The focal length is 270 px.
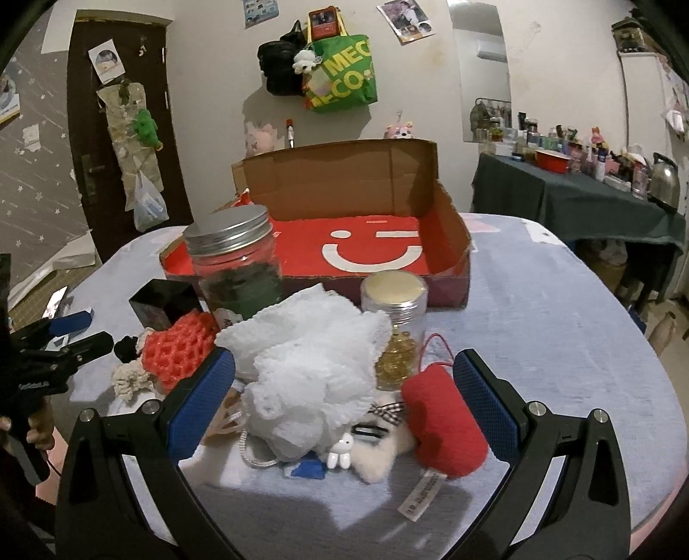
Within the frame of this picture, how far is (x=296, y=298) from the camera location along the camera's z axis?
12.4cm

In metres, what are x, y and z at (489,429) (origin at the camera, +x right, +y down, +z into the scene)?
(0.050, 0.052, 0.068)

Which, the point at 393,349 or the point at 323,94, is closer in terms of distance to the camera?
the point at 393,349

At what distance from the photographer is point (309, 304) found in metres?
0.118

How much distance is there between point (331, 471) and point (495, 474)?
10.0cm

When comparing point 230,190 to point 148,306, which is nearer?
point 148,306

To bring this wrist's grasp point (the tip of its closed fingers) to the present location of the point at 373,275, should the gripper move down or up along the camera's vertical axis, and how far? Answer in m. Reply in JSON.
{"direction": "up", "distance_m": 0.036}

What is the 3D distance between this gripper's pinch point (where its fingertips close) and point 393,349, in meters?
0.044

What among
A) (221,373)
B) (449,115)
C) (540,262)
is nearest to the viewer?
(221,373)

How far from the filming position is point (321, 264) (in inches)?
13.20

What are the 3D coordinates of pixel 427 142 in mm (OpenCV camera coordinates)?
(137, -212, 376)

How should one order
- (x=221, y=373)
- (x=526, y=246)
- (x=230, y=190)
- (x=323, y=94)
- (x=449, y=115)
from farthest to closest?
1. (x=230, y=190)
2. (x=449, y=115)
3. (x=323, y=94)
4. (x=526, y=246)
5. (x=221, y=373)

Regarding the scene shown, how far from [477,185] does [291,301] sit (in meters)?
1.427

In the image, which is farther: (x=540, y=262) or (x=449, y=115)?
(x=449, y=115)

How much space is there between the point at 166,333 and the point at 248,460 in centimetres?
10.2

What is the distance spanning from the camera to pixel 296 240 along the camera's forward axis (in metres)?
0.414

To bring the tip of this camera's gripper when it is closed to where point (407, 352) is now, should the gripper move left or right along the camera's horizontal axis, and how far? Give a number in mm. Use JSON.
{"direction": "right", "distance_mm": 40}

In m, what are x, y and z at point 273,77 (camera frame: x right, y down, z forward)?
(-0.329, -0.941, 0.984)

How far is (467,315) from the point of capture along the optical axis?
231 millimetres

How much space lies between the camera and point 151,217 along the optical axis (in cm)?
112.9

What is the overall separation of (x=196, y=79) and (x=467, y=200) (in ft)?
5.936

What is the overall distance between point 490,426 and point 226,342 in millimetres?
115

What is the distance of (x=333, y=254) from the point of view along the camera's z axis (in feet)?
1.176

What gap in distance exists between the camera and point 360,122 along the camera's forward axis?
121.3cm

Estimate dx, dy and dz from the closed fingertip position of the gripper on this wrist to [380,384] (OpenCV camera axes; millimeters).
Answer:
(26, 42, 48)

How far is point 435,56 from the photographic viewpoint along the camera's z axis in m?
0.941

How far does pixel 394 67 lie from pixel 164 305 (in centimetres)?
141.5
